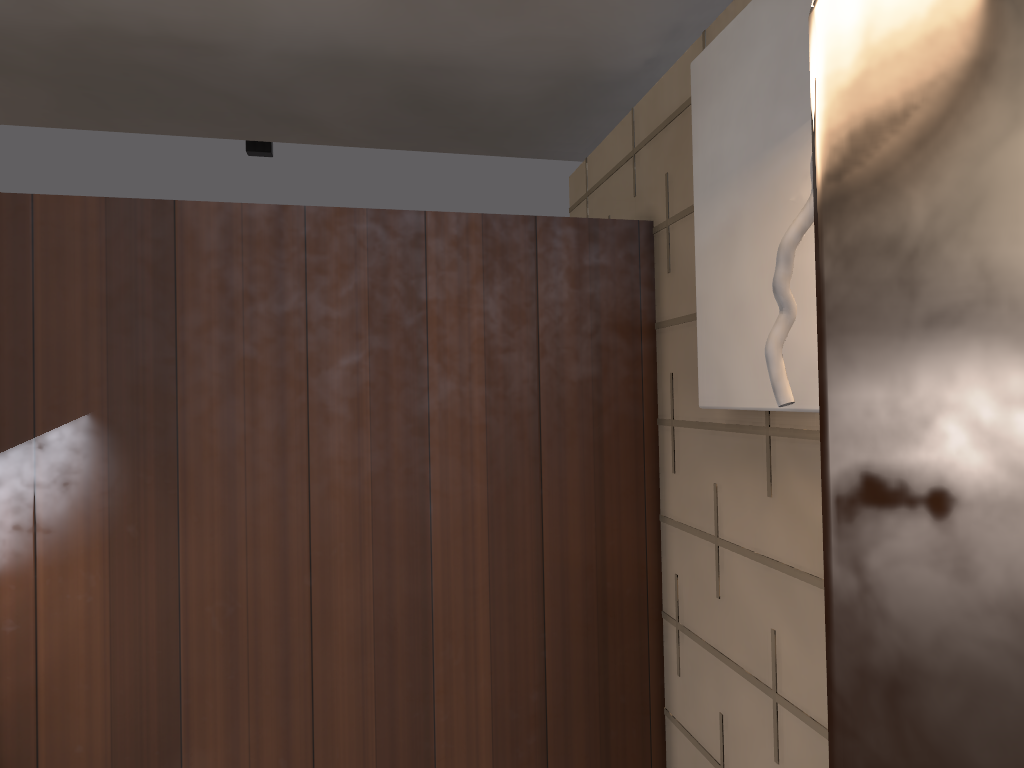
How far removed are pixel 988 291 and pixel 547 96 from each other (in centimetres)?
128.7

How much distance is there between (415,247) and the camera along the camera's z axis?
3.669 feet

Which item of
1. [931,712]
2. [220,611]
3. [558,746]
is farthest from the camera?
[558,746]

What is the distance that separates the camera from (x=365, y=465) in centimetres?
109.2

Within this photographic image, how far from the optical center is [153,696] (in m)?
1.013

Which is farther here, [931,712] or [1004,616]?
[931,712]

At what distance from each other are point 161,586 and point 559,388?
0.728 m

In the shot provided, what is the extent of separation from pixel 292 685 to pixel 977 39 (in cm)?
115.9

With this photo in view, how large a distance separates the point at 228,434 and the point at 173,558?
0.211m

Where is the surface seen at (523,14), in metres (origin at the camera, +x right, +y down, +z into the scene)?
(0.020, -0.655, 1.143)

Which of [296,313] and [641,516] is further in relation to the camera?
[641,516]

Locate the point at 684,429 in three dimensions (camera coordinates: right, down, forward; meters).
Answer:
(0.298, 0.079, 1.115)

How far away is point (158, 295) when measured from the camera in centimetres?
102.6

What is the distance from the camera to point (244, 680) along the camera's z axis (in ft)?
3.423

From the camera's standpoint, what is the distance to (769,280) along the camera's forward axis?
0.802 metres

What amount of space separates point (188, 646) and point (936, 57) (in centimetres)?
117.0

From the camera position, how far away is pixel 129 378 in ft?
3.328

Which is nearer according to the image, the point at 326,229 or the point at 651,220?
the point at 326,229

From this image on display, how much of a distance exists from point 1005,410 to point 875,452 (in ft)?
0.300

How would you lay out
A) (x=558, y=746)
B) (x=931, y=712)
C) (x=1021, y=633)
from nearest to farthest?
(x=1021, y=633), (x=931, y=712), (x=558, y=746)

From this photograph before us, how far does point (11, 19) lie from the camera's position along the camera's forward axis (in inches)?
44.36

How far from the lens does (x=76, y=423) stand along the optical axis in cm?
99.7

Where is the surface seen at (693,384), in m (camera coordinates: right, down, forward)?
(0.304, 0.001, 1.082)
